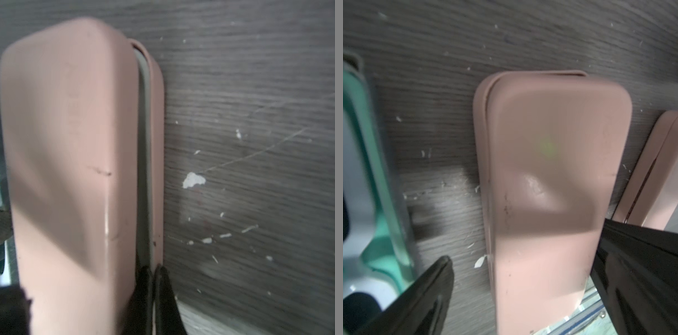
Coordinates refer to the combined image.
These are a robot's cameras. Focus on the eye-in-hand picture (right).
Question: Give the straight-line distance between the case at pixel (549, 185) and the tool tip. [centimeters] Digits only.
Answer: 4.6

